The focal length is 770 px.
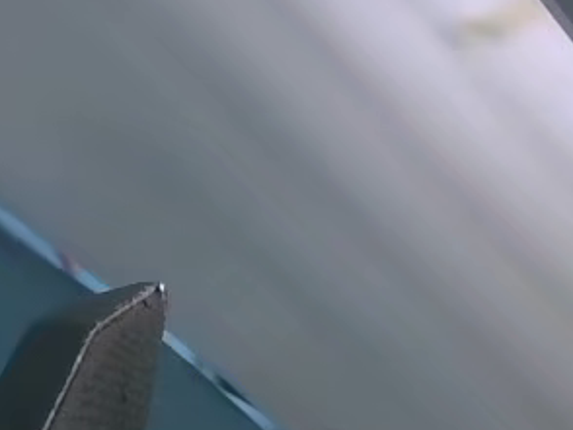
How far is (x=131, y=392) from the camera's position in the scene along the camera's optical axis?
9.3 centimetres

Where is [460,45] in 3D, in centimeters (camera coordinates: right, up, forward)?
(13.9, 13.4, 60.4)

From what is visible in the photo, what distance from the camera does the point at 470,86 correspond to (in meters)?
0.617

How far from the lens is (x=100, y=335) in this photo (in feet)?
0.273

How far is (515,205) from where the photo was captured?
0.657 metres

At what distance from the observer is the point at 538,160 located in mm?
647

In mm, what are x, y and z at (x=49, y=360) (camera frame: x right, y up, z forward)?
(-23, -15, 77)

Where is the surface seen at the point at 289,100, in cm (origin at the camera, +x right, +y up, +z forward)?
(0.3, 8.9, 60.0)

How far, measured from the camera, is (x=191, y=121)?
59.5 centimetres

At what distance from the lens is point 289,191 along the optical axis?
629 mm

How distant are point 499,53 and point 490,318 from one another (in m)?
0.237

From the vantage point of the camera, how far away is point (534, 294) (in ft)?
2.246

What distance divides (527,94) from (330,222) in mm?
195

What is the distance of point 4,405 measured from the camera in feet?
0.235

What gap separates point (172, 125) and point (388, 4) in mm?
189

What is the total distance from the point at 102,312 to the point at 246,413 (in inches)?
25.27

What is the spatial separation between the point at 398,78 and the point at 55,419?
0.561 m
